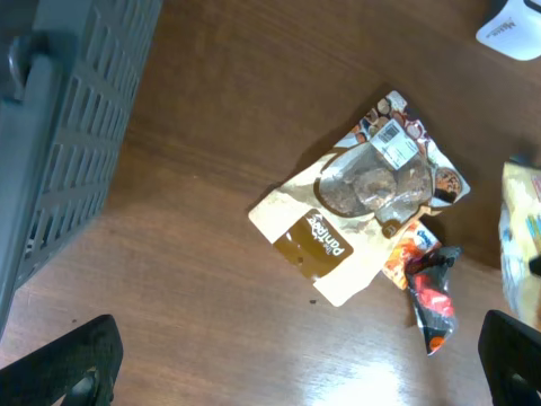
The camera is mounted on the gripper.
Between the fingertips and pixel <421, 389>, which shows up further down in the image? pixel <421, 389>
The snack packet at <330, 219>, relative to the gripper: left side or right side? right
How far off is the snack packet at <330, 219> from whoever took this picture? 41.9 centimetres
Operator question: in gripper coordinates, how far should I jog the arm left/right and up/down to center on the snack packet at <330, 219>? 3.0 centimetres right, then 12.8 centimetres down
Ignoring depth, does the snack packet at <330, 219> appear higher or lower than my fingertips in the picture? higher
